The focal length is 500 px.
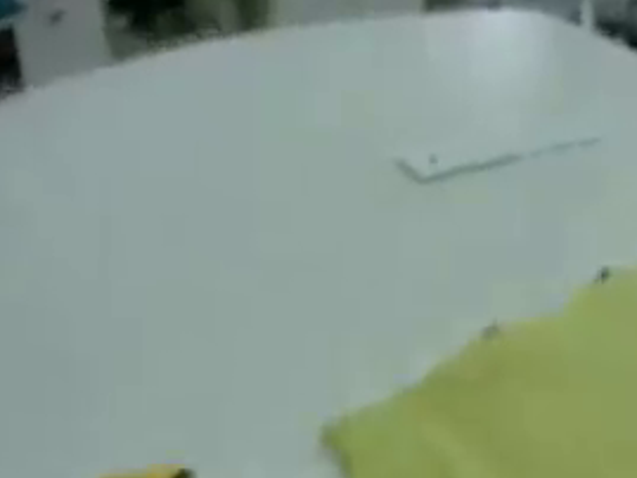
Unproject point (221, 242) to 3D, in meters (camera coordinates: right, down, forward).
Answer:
(-0.082, 0.002, 0.420)

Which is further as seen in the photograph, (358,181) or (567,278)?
(358,181)

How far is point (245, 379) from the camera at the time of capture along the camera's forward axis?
0.310 m

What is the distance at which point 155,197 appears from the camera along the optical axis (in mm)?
481

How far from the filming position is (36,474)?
255 mm

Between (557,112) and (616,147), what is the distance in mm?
108

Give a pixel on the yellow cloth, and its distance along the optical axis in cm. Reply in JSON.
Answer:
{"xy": [600, 457], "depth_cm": 23.3}

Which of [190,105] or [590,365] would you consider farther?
[190,105]

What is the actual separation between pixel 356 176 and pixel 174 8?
14.365 feet

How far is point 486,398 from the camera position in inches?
10.92

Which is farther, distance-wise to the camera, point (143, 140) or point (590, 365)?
point (143, 140)

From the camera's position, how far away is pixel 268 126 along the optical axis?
1.934ft

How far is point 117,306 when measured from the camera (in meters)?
0.367

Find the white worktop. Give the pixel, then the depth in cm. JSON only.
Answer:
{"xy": [129, 256], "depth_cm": 41.2}

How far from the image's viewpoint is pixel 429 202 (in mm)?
450

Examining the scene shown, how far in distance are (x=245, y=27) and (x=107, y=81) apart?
2.162 metres

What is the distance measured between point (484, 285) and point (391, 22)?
2.560 feet

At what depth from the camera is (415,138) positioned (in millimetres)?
549

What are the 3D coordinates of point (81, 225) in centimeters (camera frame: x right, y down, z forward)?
(-23.4, -1.5, 45.4)
